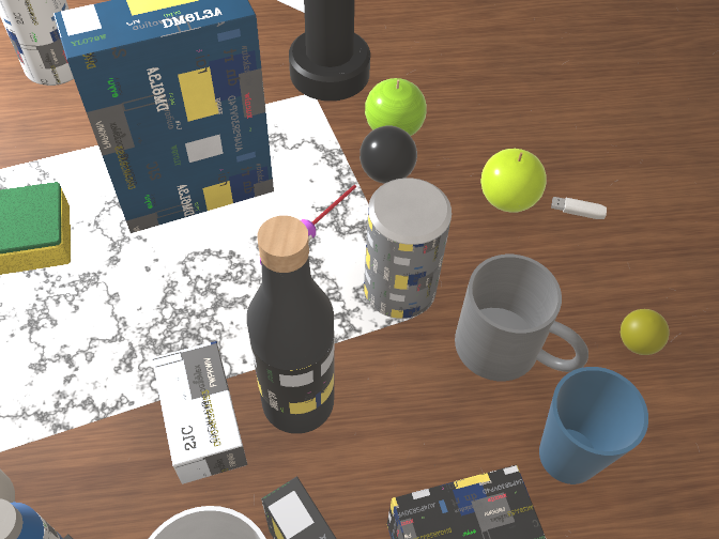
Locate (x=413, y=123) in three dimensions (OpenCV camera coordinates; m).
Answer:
(0.054, -0.147, 0.783)

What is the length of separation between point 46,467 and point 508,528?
35.7cm

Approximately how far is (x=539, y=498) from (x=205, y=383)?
276mm

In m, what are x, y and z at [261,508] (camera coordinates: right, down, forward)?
(-0.075, 0.184, 0.600)

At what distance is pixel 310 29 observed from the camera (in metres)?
0.795

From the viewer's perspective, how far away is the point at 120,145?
649mm

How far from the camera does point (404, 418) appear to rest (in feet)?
2.113

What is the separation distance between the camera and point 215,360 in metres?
0.622

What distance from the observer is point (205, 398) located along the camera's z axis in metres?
0.604

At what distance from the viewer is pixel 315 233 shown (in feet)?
2.402

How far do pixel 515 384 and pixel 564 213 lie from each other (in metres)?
0.199

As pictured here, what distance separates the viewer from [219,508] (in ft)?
1.651

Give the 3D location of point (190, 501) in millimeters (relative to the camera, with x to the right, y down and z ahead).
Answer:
(-130, 178, 602)

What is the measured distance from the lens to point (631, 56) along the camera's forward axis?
0.901 meters

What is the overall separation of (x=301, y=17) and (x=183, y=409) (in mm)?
523

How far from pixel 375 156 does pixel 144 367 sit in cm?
28.6

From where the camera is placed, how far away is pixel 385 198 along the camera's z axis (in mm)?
617
